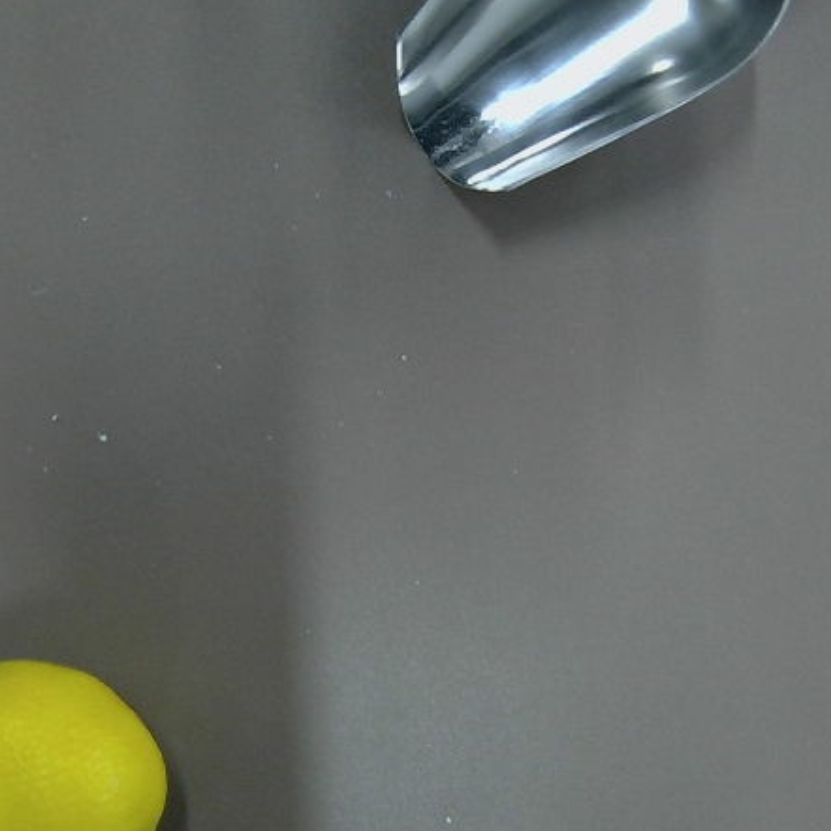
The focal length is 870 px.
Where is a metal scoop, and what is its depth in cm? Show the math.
Pixel: (533, 64)
Edges: (399, 77), (728, 77)
Span in pixels = 728 - 399 = 329 px
Real span ~ 11.7 cm
Depth = focal length * real span / span in pixels = 870 * 11.7 / 329 = 30.9 cm
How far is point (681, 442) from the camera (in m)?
0.341
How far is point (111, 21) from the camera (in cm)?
32.9
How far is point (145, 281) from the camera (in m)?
0.332
